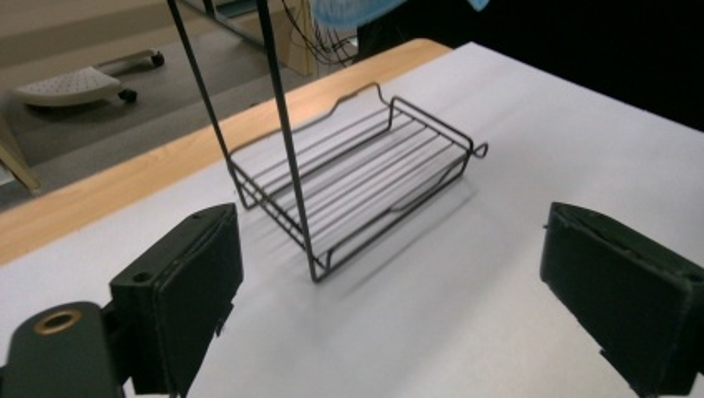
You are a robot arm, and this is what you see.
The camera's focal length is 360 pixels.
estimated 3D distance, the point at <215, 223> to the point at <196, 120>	157.9 cm
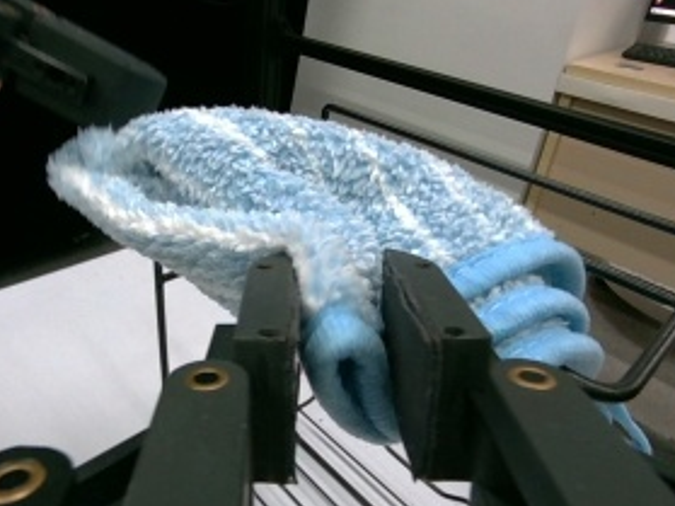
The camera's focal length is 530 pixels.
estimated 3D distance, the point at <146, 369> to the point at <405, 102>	126.4 cm
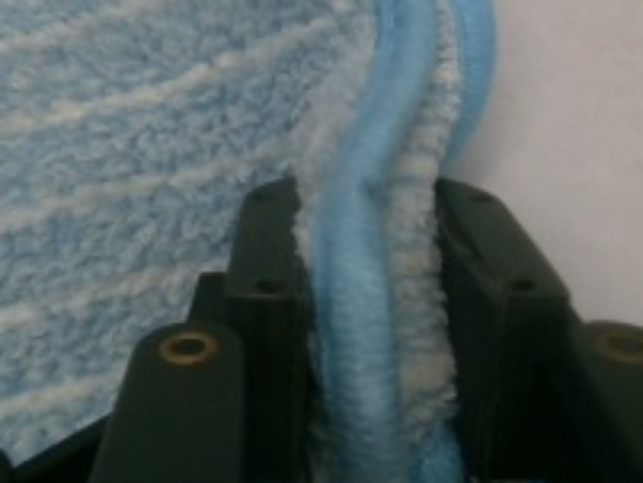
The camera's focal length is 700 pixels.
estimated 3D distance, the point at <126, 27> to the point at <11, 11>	1.7 cm
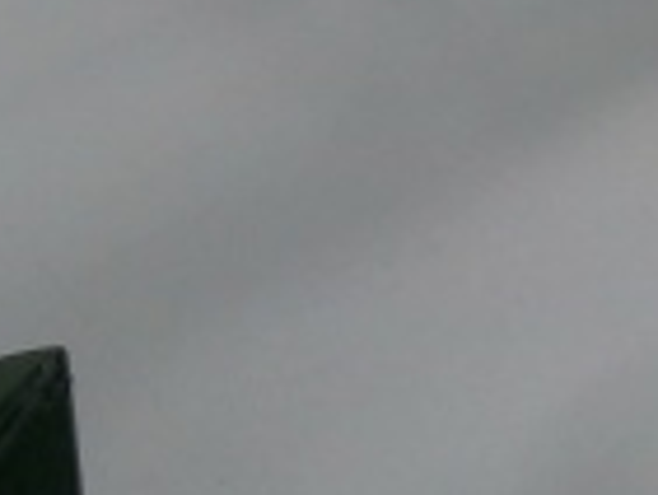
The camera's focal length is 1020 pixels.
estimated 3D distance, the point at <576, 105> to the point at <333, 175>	5.1 cm
